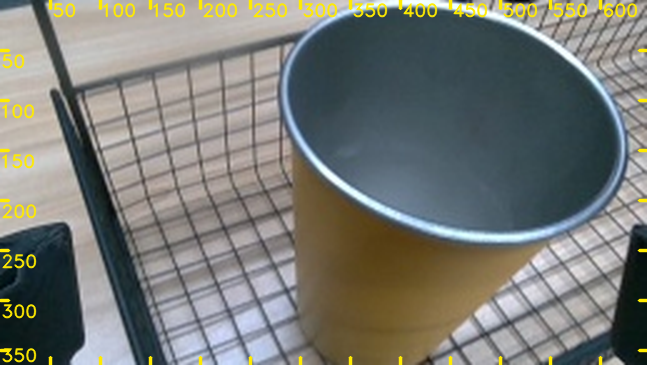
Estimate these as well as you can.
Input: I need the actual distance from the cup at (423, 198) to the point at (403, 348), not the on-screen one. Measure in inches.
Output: around 2.0 inches
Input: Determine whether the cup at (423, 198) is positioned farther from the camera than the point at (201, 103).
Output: no
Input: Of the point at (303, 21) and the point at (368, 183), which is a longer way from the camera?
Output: the point at (303, 21)
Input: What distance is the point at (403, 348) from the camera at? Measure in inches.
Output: around 6.9 inches
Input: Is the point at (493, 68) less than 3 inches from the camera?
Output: no
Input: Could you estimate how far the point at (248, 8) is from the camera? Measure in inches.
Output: around 13.7 inches
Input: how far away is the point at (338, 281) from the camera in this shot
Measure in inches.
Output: around 5.8 inches
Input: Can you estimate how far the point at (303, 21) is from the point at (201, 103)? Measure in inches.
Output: around 3.8 inches
